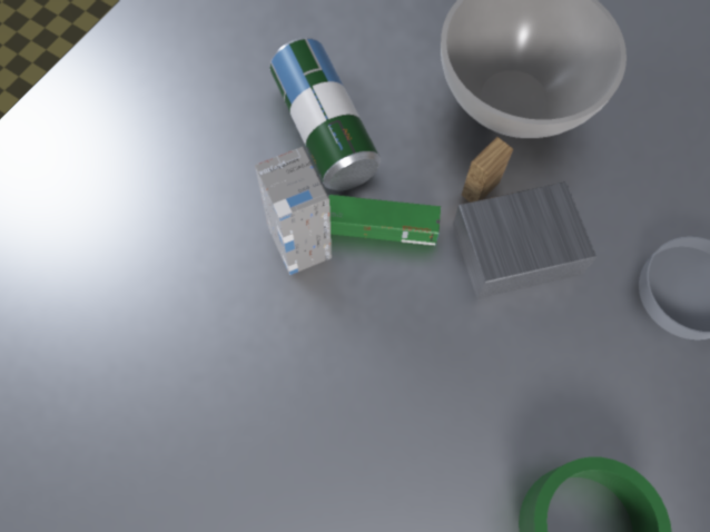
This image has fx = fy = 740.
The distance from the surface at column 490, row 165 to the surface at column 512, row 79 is 141 millimetres.
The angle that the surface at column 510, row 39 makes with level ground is 51°.
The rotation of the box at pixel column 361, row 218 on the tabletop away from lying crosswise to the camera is 6°.
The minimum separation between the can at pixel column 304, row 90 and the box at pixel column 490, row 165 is 74 millimetres.
